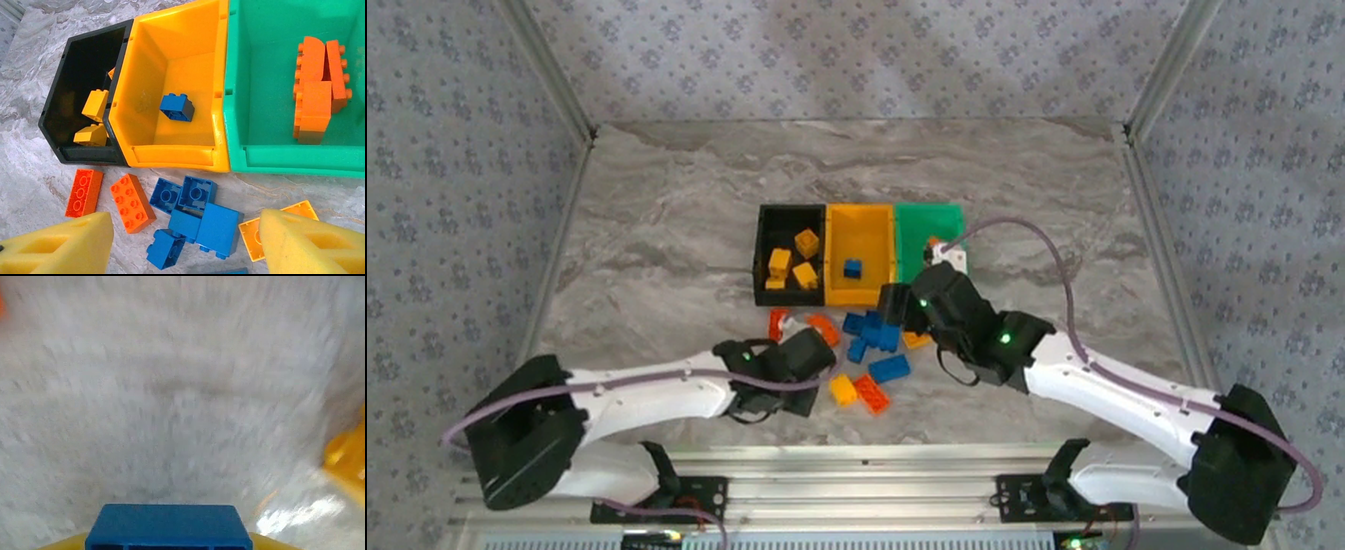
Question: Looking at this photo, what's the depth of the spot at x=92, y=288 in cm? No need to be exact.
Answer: Roughly 11 cm

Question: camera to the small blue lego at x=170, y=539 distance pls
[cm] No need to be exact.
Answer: Roughly 7 cm

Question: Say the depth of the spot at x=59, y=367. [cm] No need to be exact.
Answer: Roughly 11 cm

